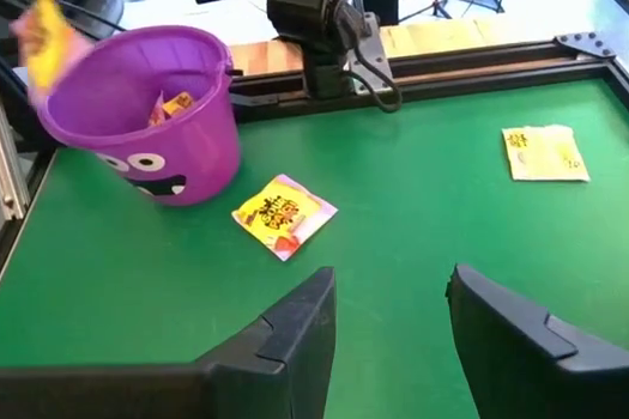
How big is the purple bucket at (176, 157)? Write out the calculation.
Actual span ≈ 16.0 cm
Opposite edges: (117, 172), (204, 31)
Apparent span = sqrt((204 - 117)^2 + (172 - 31)^2) = 166 px
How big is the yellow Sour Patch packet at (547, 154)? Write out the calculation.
Actual span ≈ 8.1 cm
Opposite edges: (508, 157), (579, 152)
Apparent span = sqrt((579 - 508)^2 + (157 - 152)^2) = 71 px
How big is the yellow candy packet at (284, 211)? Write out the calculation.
Actual span ≈ 7.4 cm
Opposite edges: (258, 238), (306, 190)
Apparent span = sqrt((306 - 258)^2 + (238 - 190)^2) = 68 px
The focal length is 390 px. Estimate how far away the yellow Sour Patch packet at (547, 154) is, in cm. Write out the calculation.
Depth = focal length * actual span / apparent span = 390 * 8.1 / 71 = 44.5 cm
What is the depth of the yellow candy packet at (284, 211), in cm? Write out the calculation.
Depth = focal length * actual span / apparent span = 390 * 7.4 / 68 = 42.4 cm
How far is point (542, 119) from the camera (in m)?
0.48
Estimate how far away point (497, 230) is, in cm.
39.2
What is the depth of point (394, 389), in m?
0.31
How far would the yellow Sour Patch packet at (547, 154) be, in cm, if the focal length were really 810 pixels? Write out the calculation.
Depth = focal length * actual span / apparent span = 810 * 8.1 / 71 = 92.4 cm
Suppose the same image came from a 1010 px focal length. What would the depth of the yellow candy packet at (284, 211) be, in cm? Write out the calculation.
Depth = focal length * actual span / apparent span = 1010 * 7.4 / 68 = 109.9 cm
